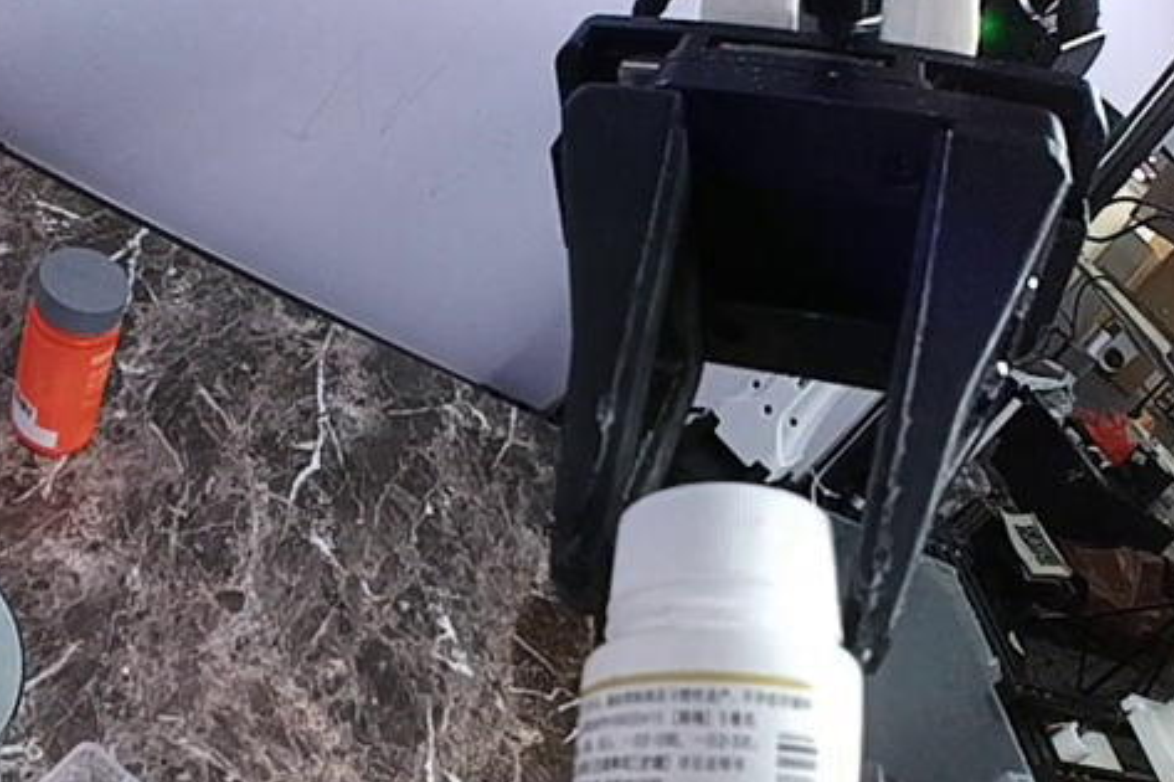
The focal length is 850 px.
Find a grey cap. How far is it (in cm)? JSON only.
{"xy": [83, 291], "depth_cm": 34.3}
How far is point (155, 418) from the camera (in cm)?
45.1
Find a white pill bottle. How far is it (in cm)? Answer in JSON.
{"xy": [723, 688], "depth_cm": 8.2}
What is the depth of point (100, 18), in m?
0.528
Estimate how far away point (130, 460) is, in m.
0.417
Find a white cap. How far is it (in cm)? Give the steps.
Pixel: (740, 554)
Endpoints: (616, 556), (834, 565)
Size in pixels = √((834 - 616)² + (565 - 556)²) = 218 px
Real size ≈ 2.6 cm
Distance = focal length · real size / size in pixels = 850 · 2.6 / 218 = 10.1 cm
